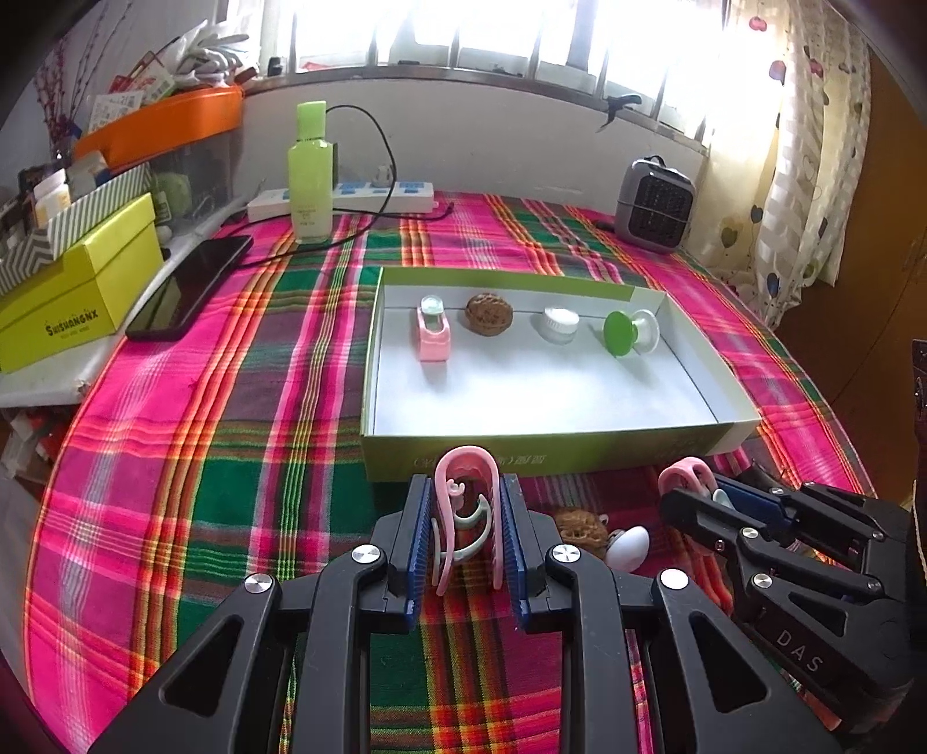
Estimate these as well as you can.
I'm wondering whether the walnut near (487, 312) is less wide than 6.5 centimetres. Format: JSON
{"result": true}

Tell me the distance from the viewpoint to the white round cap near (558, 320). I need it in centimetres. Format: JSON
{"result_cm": 23.7}

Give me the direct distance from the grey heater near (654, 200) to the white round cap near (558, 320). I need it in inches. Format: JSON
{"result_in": 13.4}

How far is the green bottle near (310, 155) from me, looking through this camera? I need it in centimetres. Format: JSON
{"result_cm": 26.6}

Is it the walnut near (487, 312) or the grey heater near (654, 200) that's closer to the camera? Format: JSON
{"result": "walnut"}

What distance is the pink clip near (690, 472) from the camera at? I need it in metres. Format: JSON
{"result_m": 0.133}

